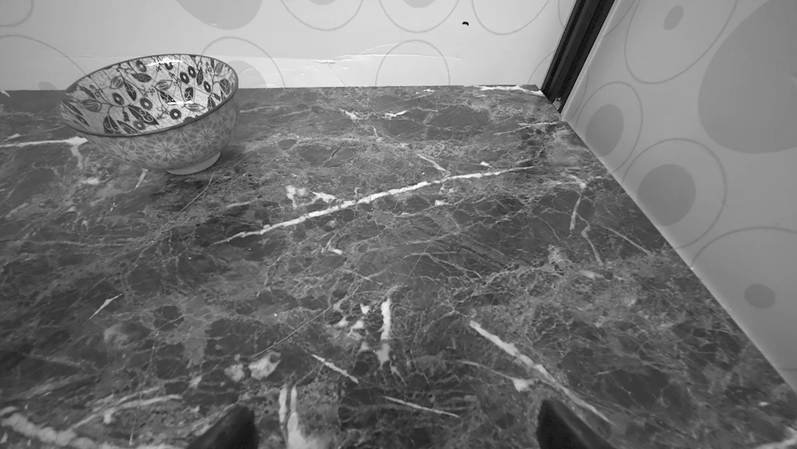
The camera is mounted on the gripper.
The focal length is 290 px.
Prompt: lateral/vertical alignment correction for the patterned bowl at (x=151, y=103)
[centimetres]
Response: left by 22.1 centimetres / up by 8.1 centimetres

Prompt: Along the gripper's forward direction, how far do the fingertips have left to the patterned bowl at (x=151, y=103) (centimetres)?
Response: approximately 22.3 centimetres

